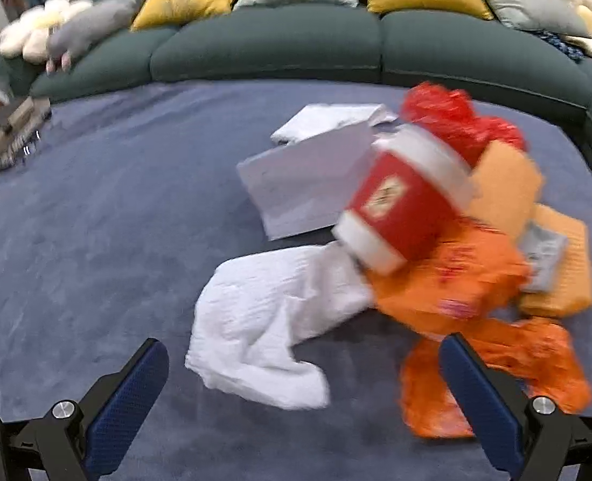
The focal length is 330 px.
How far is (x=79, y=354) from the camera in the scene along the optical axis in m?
0.223

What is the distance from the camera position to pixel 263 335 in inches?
7.70

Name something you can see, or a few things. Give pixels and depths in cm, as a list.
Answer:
- white bag (267, 322): 20.2 cm
- red cup (399, 206): 19.7 cm

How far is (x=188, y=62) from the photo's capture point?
2.789 ft

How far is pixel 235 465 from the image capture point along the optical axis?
17.3 centimetres

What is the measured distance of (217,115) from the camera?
420 mm

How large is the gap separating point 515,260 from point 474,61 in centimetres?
82.8

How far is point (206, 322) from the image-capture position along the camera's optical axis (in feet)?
0.628

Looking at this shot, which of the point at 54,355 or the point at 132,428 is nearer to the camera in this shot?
the point at 132,428

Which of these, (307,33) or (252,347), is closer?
(252,347)

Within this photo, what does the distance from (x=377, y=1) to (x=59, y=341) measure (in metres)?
1.202

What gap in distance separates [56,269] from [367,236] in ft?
1.007

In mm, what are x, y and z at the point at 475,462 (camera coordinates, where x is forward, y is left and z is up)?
(156, -116, -145)

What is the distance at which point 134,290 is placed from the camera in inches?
10.27

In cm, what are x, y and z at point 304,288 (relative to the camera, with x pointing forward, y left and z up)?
(22.0, -0.5, -3.2)

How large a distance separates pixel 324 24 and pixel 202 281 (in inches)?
34.05

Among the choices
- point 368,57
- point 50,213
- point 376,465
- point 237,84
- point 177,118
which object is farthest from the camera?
point 368,57

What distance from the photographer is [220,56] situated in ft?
2.726
